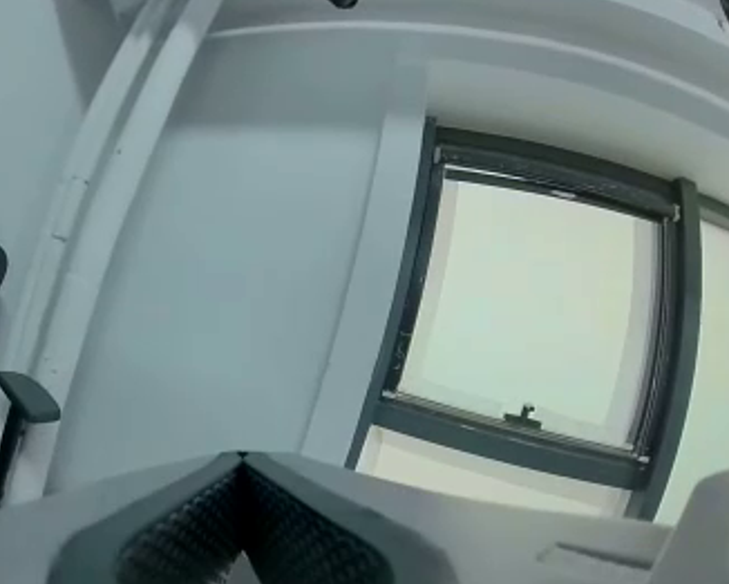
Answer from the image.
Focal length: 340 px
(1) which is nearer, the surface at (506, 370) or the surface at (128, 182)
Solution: The surface at (128, 182).
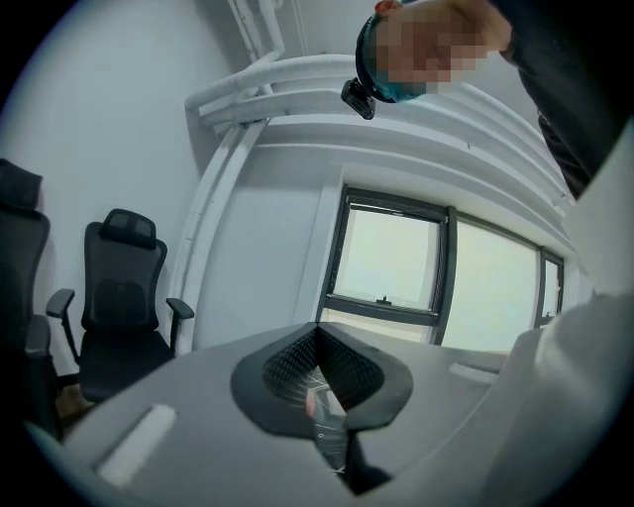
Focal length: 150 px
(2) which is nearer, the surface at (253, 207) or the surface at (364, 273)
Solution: The surface at (253, 207).
